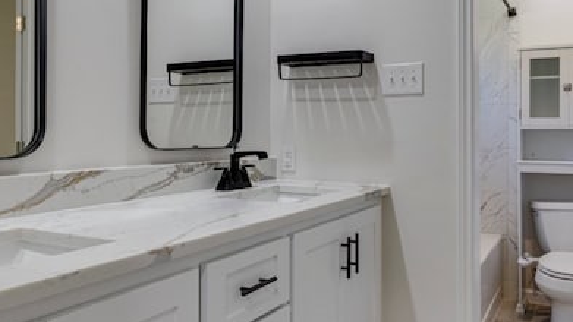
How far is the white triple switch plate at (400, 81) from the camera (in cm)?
203.7
